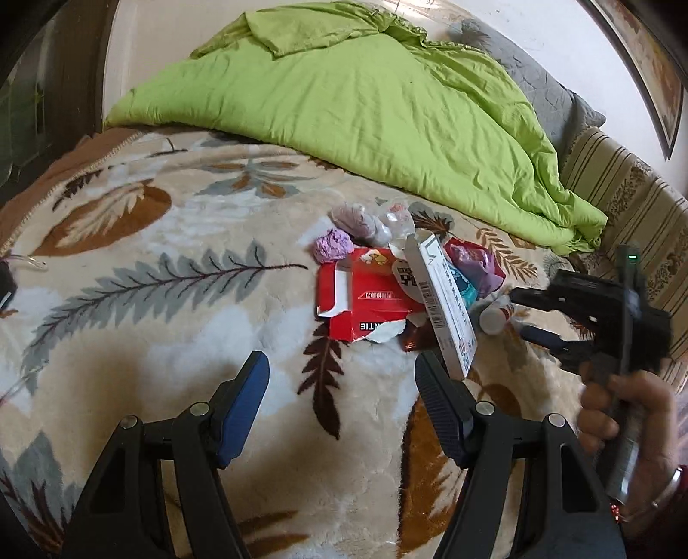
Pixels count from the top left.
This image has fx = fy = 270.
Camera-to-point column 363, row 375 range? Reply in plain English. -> Along the camera's viewing axis, point column 363, row 375 is 169 millimeters out.
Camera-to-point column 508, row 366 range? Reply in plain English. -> Along the camera's viewing axis, point column 508, row 366 is 221 millimeters out.
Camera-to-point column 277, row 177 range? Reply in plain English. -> Along the camera's viewing axis, point column 277, row 177 is 331 millimeters out.
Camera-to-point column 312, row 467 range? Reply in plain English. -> Along the camera's viewing axis, point column 312, row 467 is 115 millimeters out.
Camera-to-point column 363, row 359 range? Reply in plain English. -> Along the camera's viewing axis, point column 363, row 359 is 179 millimeters out.
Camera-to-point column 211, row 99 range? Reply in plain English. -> Along the camera's viewing axis, point column 211, row 99 is 310 millimeters out.
